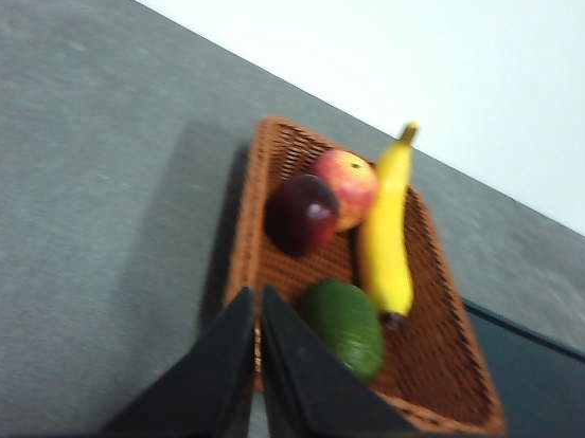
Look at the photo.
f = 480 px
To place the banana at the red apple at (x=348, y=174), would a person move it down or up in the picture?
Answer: up
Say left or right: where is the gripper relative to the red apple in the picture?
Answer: left
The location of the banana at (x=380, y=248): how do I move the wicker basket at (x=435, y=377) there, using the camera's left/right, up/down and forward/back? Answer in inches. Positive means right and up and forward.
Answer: -0.8, 3.3, 2.9
